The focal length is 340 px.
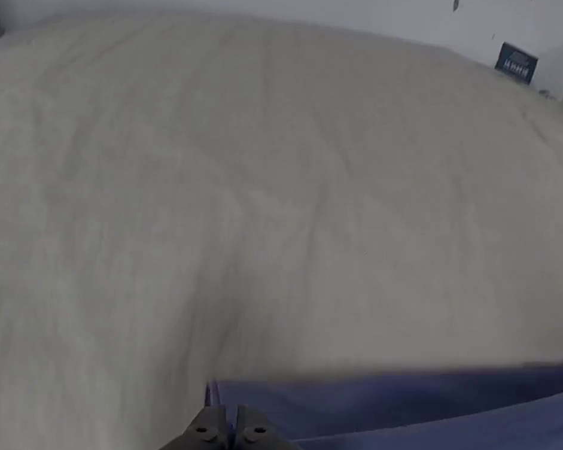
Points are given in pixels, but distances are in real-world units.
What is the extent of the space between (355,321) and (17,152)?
1.256ft

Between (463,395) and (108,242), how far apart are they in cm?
28.5

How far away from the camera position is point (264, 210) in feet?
0.93

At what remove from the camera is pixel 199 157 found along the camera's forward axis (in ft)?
1.06

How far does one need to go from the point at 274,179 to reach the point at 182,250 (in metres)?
0.12

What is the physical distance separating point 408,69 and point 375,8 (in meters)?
0.44

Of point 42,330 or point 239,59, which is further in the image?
point 239,59

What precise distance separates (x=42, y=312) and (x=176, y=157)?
0.19 m

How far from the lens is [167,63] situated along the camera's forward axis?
1.637ft

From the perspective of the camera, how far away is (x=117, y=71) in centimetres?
46.2

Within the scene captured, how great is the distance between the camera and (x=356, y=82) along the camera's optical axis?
53.1 cm

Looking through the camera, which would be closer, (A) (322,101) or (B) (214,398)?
(B) (214,398)

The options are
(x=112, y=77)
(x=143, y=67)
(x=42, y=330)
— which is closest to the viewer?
(x=42, y=330)

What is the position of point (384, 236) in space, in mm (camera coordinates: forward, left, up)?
(287, -89, -9)

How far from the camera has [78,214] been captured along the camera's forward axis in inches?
9.85

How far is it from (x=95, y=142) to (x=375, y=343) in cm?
33.0

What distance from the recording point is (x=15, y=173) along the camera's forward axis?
0.27m

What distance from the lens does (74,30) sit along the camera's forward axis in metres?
0.68

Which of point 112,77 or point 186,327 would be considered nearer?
point 186,327

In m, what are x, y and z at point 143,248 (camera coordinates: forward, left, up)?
(0.239, 0.103, -0.016)

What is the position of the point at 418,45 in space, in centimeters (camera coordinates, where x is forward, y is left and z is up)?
(90.2, -42.7, 54.4)

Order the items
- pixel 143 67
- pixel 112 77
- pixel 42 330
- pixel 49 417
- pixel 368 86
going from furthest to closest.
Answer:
pixel 368 86 → pixel 143 67 → pixel 112 77 → pixel 42 330 → pixel 49 417

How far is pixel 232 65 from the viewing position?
0.51 metres
